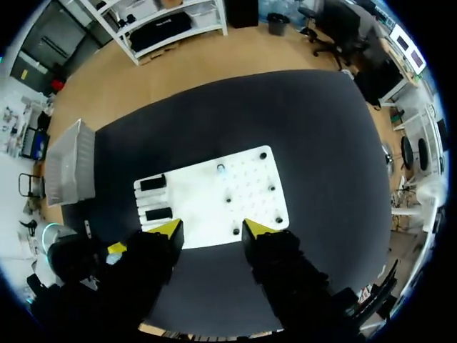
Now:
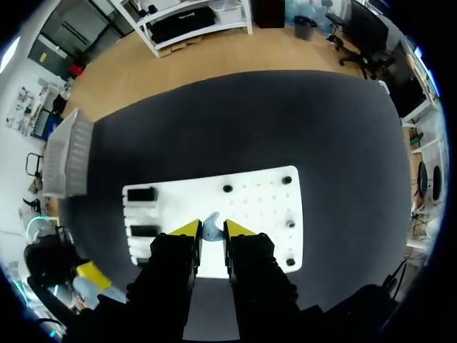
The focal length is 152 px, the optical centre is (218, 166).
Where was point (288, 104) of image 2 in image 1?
[260, 101]
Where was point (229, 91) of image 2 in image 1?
[213, 95]
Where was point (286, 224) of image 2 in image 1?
[268, 189]
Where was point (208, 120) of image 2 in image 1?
[199, 119]
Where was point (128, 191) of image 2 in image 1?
[141, 182]
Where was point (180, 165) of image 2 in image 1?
[181, 156]
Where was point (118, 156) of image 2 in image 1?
[125, 157]
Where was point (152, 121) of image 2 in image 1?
[153, 124]
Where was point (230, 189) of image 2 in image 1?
[222, 168]
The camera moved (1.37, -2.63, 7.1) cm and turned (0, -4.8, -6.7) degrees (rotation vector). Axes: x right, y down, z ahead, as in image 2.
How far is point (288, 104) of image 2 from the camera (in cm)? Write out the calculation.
Match in image 1: (260, 101)
Lens distortion: too large to triangulate
Depth ≈ 21.2 cm
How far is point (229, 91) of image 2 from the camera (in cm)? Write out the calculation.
Match in image 1: (213, 95)
Lens distortion: too large to triangulate
Depth ≈ 23.8 cm
